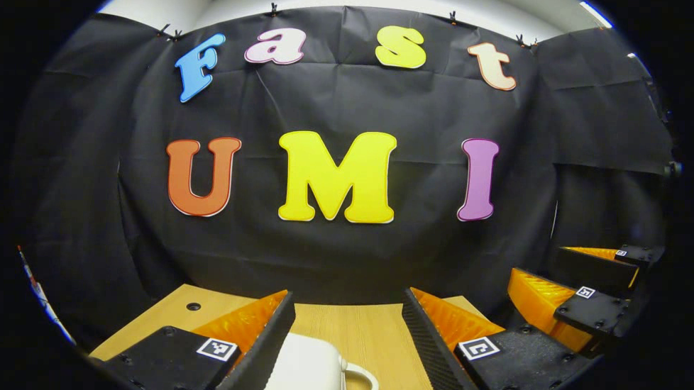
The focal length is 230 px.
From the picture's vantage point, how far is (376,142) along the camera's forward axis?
62.2cm

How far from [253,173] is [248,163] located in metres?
0.041

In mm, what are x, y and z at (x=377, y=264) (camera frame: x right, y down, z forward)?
(92, 243, 661)

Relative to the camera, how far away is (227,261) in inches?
25.18

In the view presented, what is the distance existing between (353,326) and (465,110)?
0.837 meters

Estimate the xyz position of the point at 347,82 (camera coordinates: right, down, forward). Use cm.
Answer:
(-0.2, -39.4, 61.5)

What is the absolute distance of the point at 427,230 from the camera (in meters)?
0.649

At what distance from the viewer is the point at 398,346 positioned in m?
0.463

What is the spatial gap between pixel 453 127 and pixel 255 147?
24.21 inches

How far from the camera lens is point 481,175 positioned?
61.9 centimetres

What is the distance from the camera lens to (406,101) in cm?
61.8

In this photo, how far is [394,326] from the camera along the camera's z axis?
1.827 feet

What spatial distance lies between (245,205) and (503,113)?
3.028 ft

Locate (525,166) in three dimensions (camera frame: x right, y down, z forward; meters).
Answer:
(0.616, -0.113, 0.594)

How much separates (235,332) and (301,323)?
0.603 metres

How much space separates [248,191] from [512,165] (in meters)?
0.874

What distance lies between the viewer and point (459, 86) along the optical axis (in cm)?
60.3

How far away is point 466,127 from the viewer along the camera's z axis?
61.1cm
